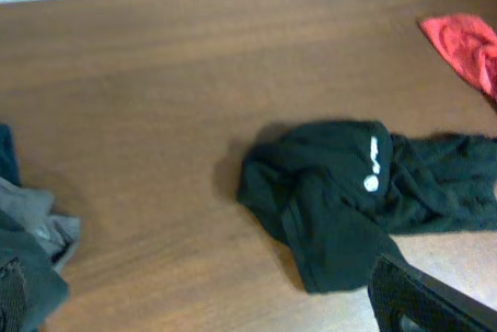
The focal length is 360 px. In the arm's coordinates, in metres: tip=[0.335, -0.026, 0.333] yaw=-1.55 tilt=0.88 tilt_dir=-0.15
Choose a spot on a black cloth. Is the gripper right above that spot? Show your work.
Black cloth: at (328, 212)
Going straight down, the gripper lands at: (139, 295)
Gap right in the image ≈ 0.221 m
Gap up in the image ≈ 0.096 m
Image right, in the arm's axes = (cos(yaw), sin(yaw)) = (cos(-1.55), sin(-1.55)) = (0.021, -1.000)
Image up, in the arm's axes = (-sin(yaw), cos(yaw)) = (1.000, 0.021)
Move = gap right · image right + gap up · image up = 0.221 · (0.021, -1.000) + 0.096 · (1.000, 0.021) = (0.101, -0.219) m
Target = tip + move = (0.335, -0.026) + (0.101, -0.219) = (0.436, -0.245) m
Length of the move = √(0.101² + (-0.219)²) = 0.241 m
Lined up (within 0.02 m)? 0.241 ≥ 0.02, so no
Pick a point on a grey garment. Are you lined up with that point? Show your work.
Grey garment: at (25, 203)
Going straight down, the gripper lands at: (139, 295)
Gap right in the image ≈ -0.130 m
Gap up in the image ≈ 0.091 m
Image right, in the arm's axes = (cos(yaw), sin(yaw)) = (cos(-1.55), sin(-1.55)) = (0.021, -1.000)
Image up, in the arm's axes = (-sin(yaw), cos(yaw)) = (1.000, 0.021)
Move = gap right · image right + gap up · image up = -0.130 · (0.021, -1.000) + 0.091 · (1.000, 0.021) = (0.088, 0.132) m
Target = tip + move = (0.335, -0.026) + (0.088, 0.132) = (0.423, 0.106) m
Length of the move = √(0.088² + 0.132²) = 0.159 m
Lined up (within 0.02 m)? 0.159 ≥ 0.02, so no
